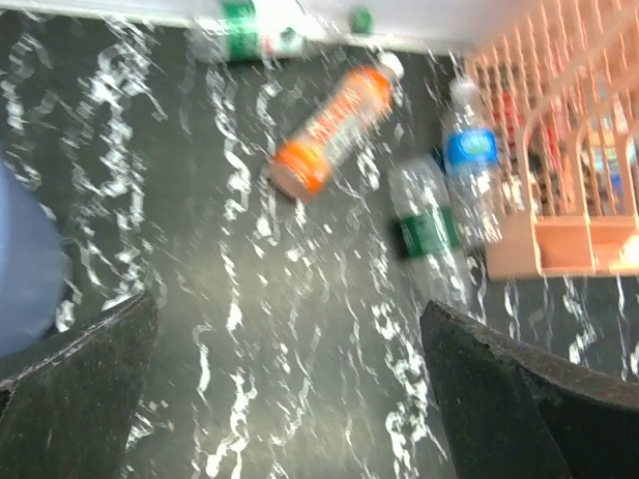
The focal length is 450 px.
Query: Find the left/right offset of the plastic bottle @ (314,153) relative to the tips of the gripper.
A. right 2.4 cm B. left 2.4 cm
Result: A.
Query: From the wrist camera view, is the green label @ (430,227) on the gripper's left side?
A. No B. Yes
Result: A.
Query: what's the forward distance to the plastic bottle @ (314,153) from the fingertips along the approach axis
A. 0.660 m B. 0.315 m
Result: B.
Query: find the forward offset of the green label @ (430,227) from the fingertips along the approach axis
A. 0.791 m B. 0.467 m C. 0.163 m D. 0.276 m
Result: D.
